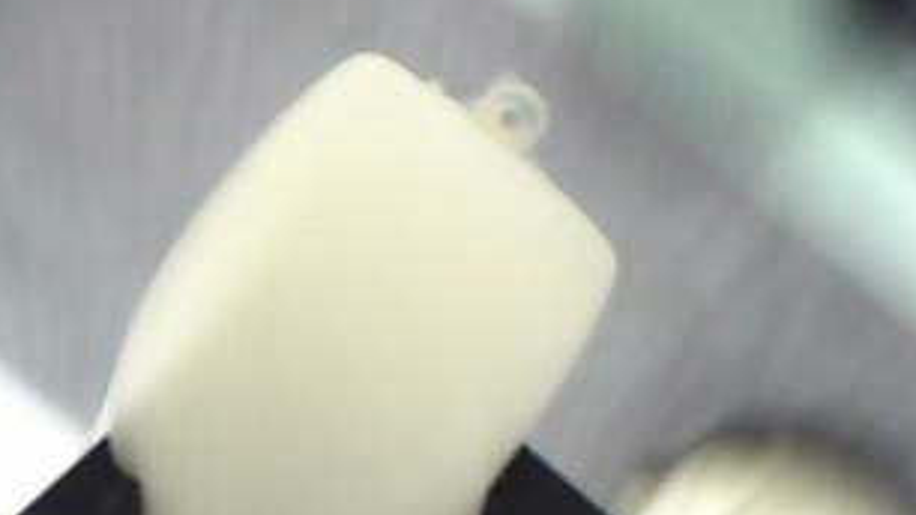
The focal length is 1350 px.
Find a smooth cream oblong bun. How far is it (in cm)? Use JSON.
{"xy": [372, 309], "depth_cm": 10.4}
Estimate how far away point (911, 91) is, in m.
0.194
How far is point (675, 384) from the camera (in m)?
0.269
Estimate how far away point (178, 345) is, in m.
0.105
